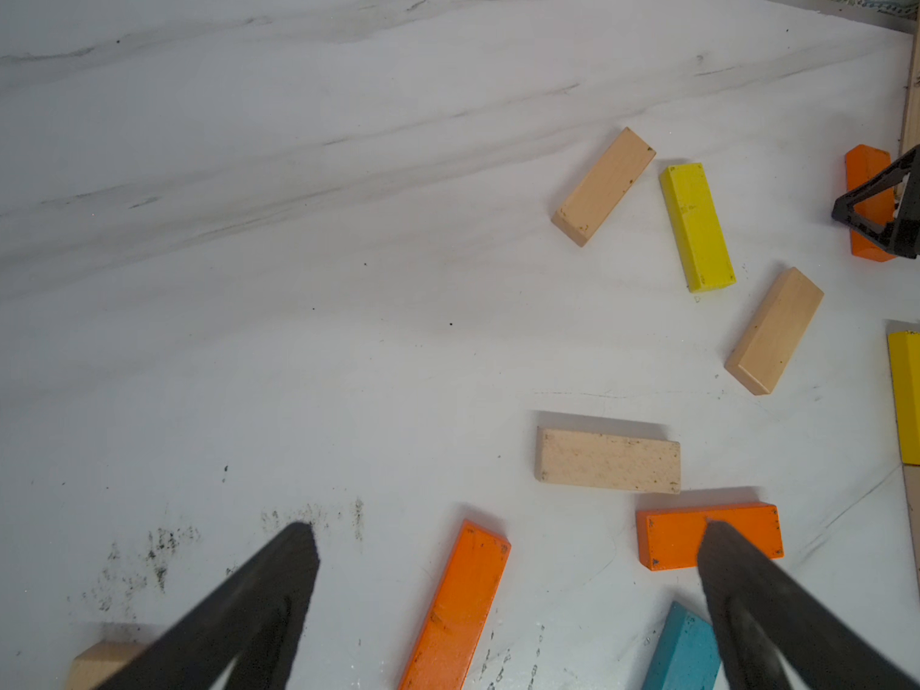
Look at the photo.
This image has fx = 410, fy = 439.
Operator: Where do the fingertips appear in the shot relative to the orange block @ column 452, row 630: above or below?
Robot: Above.
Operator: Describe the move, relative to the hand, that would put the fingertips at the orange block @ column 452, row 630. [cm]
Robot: 3 cm left, 14 cm down and 6 cm forward.
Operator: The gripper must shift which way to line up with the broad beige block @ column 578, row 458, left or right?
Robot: Right.
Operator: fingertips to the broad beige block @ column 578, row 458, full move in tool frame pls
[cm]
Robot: 4 cm right, 9 cm down and 12 cm forward.
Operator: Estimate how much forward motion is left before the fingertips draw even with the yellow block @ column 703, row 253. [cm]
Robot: 21 cm.
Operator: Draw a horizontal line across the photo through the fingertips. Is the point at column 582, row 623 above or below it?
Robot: Below.
